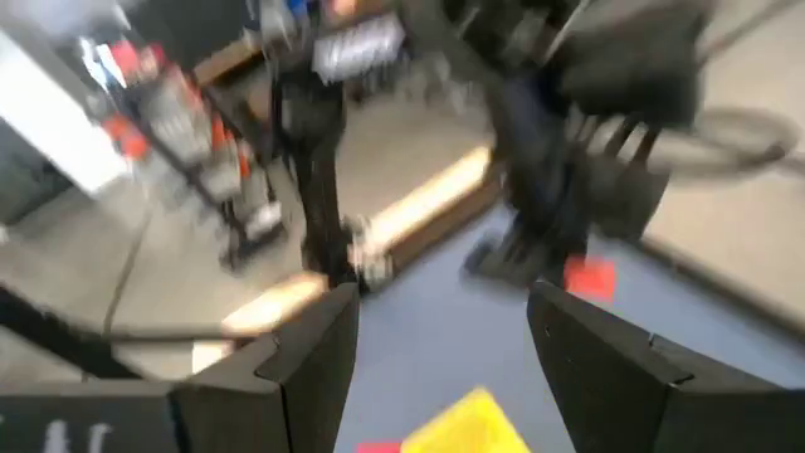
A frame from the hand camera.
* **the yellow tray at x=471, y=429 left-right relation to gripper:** right
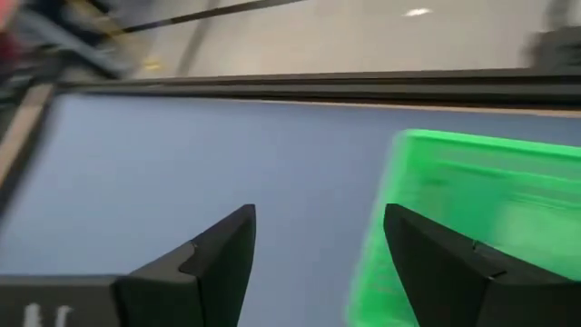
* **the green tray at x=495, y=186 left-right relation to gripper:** right
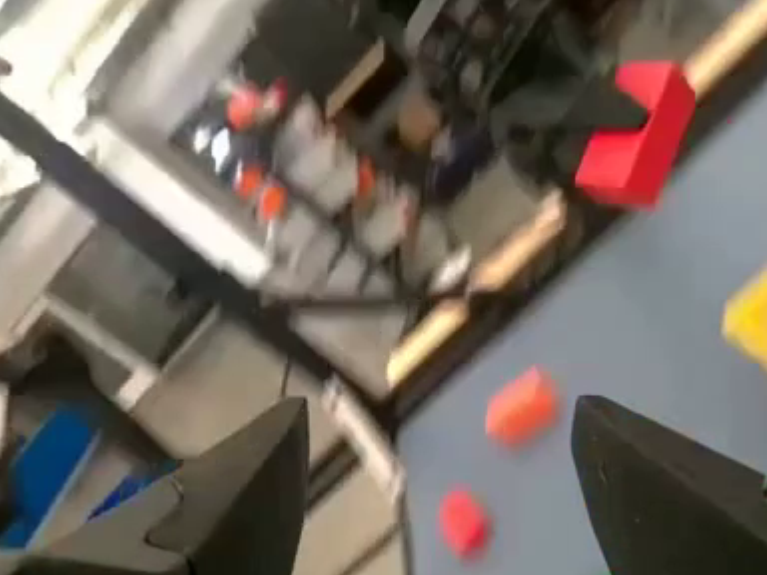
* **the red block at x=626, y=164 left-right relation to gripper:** right
